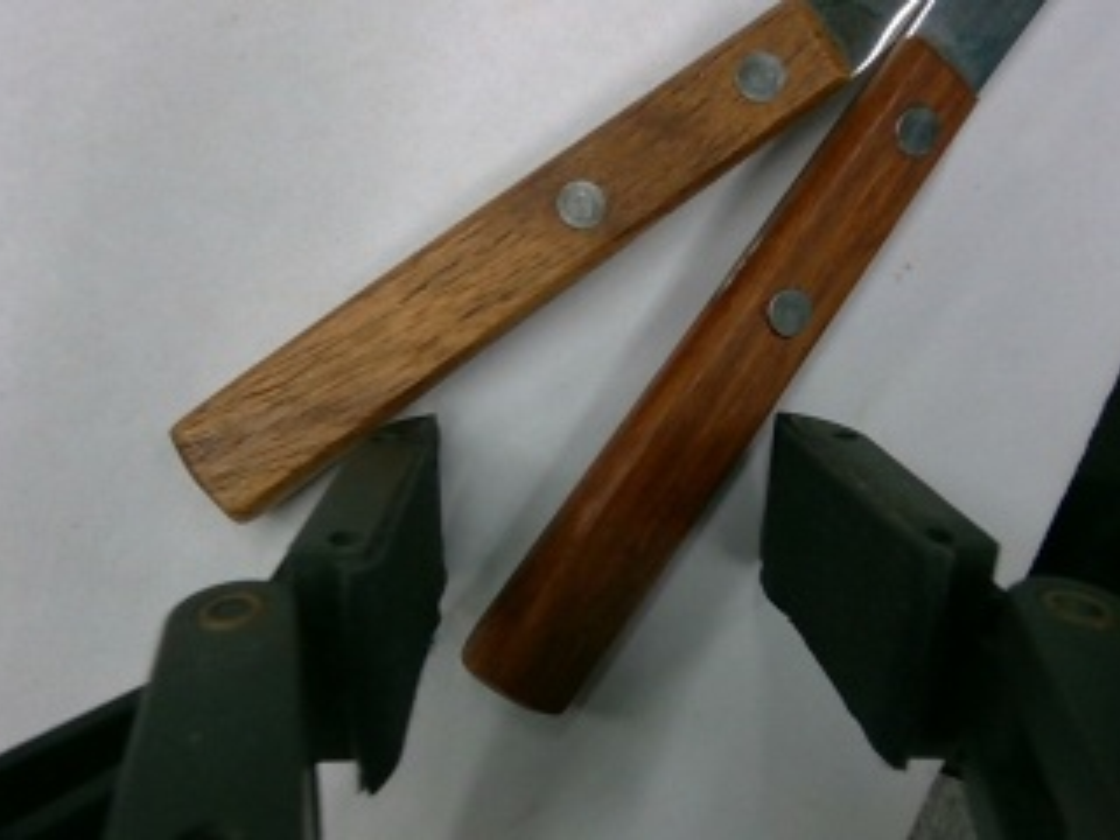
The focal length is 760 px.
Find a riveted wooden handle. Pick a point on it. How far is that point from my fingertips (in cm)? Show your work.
Where the fingertips would meet: at (610, 470), depth ≈ 11.4 cm
Riveted wooden handle: at (565, 607), depth ≈ 9.9 cm
Ahead = object depth − fingertip depth = 9.9 − 11.4 = -1.5 cm
Right of the fingertips ≈ -0.7 cm
Down from the fingertips ≈ 1.7 cm
Distance = √(ahead² + right² + down²) = √((-1.5)² + (-0.7)² + 1.7²) = 2.4 cm
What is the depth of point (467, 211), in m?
0.105
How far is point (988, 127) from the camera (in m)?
0.105
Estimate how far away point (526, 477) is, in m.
0.106
